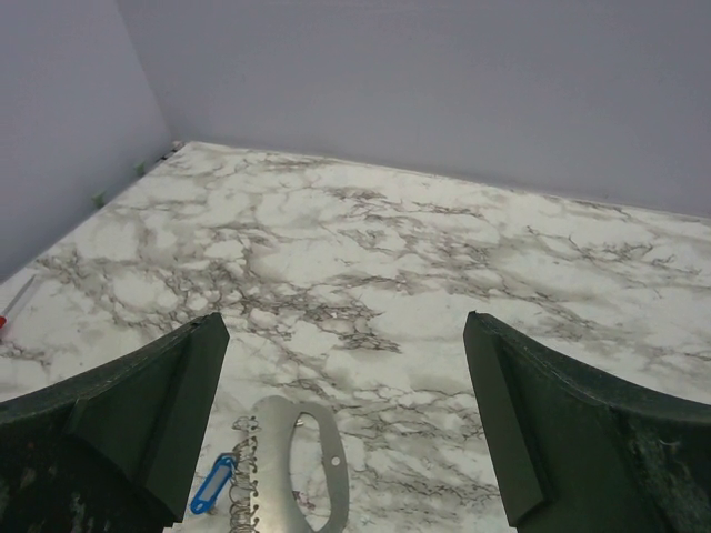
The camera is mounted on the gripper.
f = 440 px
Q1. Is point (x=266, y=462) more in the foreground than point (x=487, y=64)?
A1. Yes.

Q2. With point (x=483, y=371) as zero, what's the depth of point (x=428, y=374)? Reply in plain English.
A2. 30.9 centimetres behind.

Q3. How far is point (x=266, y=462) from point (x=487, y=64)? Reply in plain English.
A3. Roughly 53.2 centimetres.

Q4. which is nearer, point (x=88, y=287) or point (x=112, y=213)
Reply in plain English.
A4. It looks like point (x=88, y=287) is nearer.

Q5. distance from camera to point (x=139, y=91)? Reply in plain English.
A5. 79.2 centimetres or so.

